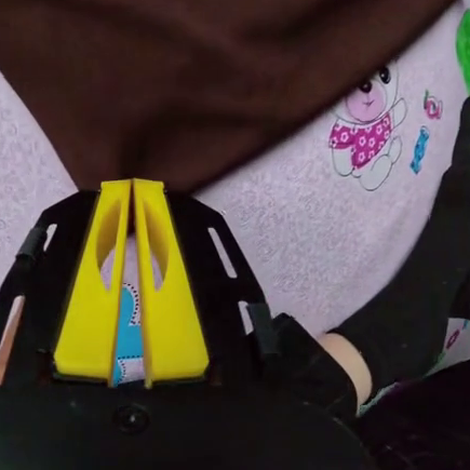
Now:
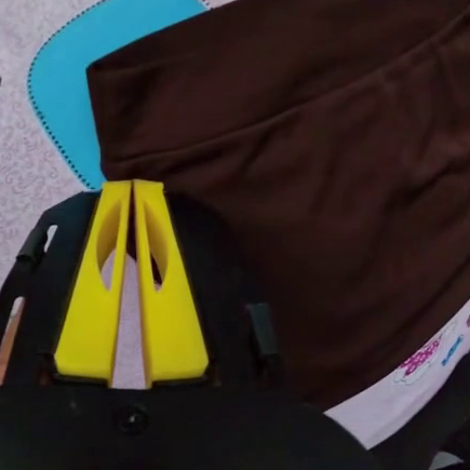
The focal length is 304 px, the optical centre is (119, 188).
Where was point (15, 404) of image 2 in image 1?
on the gripper
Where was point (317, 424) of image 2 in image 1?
on the gripper
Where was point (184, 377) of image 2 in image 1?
on the gripper
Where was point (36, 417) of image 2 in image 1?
on the gripper
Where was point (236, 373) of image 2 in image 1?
on the gripper
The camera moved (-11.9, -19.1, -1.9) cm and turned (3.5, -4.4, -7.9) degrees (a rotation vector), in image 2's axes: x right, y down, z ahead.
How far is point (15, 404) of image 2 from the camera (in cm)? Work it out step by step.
In image 1: it moves with the camera, so can't triangulate
Depth ≈ 4.8 cm
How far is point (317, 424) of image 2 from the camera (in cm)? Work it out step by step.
In image 1: it moves with the camera, so can't triangulate
Depth ≈ 4.2 cm
